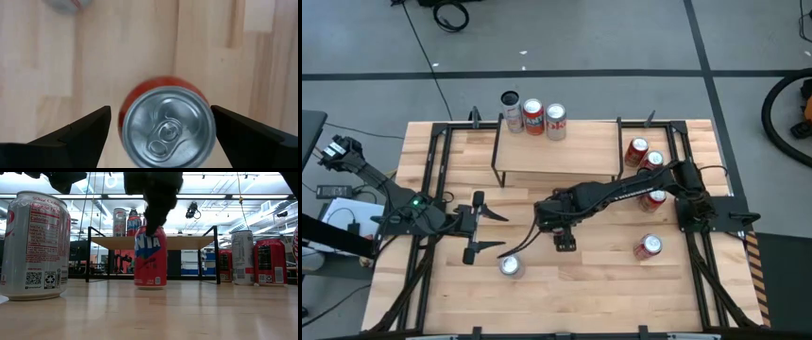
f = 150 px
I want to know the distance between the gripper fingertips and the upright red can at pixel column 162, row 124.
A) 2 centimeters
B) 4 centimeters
A
